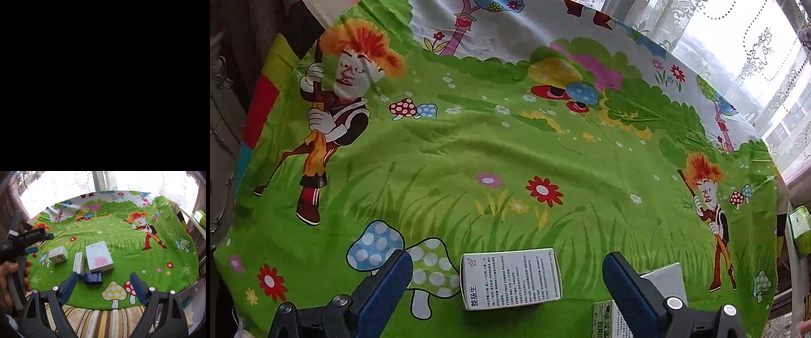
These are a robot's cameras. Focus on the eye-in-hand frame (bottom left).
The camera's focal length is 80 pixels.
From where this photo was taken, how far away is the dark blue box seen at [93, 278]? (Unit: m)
0.194 meters.
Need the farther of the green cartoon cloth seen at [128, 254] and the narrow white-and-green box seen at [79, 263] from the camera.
The green cartoon cloth.
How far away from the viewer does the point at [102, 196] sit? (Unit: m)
0.449 meters.
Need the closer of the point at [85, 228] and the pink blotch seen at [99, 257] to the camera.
The pink blotch seen at [99, 257].
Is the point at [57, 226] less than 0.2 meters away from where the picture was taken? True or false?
False.
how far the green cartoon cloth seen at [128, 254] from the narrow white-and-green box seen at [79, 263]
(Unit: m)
0.157 meters.
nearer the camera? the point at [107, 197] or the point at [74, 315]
The point at [74, 315].
